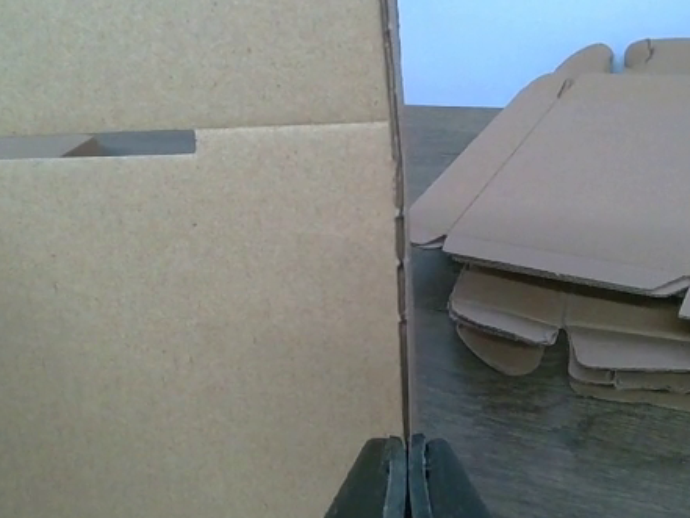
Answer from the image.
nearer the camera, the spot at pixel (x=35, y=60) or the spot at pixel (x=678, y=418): The spot at pixel (x=35, y=60).
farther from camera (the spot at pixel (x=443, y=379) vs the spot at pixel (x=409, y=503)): The spot at pixel (x=443, y=379).
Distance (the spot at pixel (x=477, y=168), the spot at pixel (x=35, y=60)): 317 mm.
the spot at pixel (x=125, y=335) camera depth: 131 mm.
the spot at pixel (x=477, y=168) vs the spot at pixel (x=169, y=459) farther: The spot at pixel (x=477, y=168).
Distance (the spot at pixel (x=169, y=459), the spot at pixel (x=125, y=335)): 29 mm.
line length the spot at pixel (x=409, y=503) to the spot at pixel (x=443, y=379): 226 mm.
